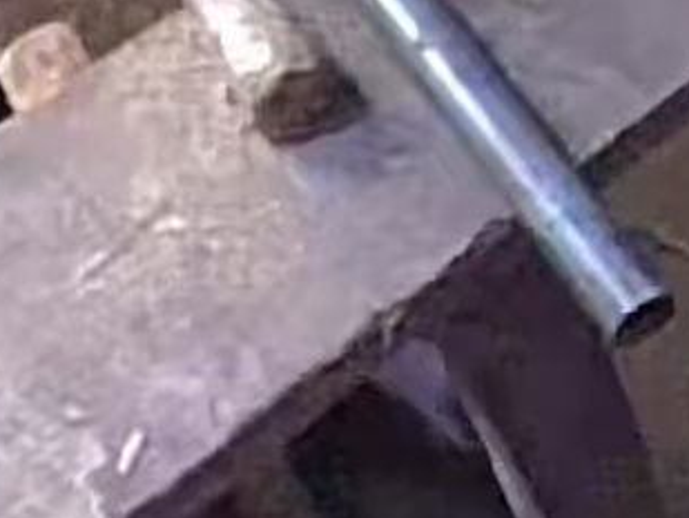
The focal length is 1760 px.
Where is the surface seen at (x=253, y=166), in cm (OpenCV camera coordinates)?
(-2.7, -2.7, 52.3)

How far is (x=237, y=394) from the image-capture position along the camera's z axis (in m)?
0.48

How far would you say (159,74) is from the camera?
0.55 m

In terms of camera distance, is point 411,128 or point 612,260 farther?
point 411,128

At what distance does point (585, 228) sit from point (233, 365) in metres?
0.10

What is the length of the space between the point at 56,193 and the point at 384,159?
3.87 inches

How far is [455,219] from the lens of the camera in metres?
0.51

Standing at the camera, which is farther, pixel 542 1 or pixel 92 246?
pixel 542 1

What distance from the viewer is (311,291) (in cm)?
49.7

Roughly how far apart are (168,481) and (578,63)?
0.19m

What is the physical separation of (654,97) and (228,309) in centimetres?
14.8

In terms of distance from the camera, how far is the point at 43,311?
49.6 centimetres

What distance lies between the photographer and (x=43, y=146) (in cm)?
52.9

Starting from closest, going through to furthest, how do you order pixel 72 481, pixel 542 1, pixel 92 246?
pixel 72 481
pixel 92 246
pixel 542 1

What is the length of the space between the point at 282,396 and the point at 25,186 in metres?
0.11

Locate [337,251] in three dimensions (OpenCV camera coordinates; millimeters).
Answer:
(-2, -2, 504)

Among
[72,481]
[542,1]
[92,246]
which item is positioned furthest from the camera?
[542,1]

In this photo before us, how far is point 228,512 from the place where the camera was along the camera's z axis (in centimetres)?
97.9

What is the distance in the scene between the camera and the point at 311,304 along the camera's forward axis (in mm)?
494

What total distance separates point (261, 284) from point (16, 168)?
86mm

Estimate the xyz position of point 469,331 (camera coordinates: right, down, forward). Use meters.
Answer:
(0.067, 0.038, 0.952)

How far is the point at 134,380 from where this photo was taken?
0.48 metres

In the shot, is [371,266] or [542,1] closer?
[371,266]
